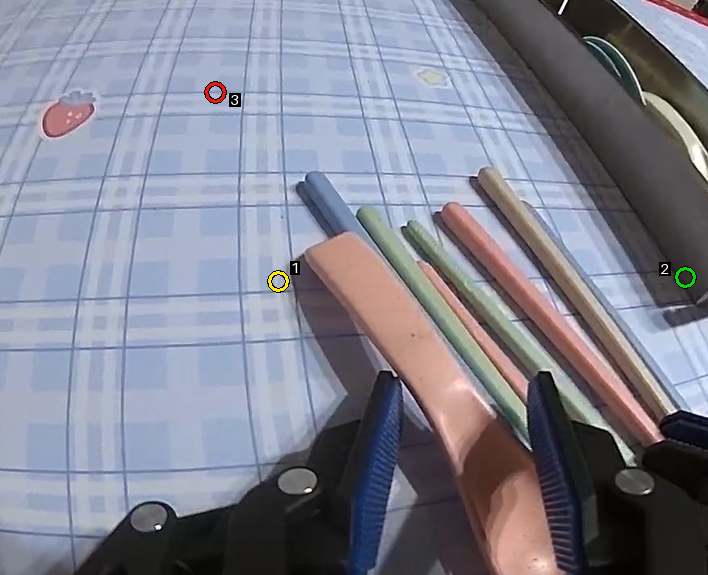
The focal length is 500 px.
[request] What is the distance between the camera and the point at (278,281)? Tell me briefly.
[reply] Maybe 15.0 centimetres.
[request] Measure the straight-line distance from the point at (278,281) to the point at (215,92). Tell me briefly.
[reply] About 10.0 centimetres.
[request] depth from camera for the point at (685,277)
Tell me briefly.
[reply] Looks like 17.8 centimetres.
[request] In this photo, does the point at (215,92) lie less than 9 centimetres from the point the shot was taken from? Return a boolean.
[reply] False
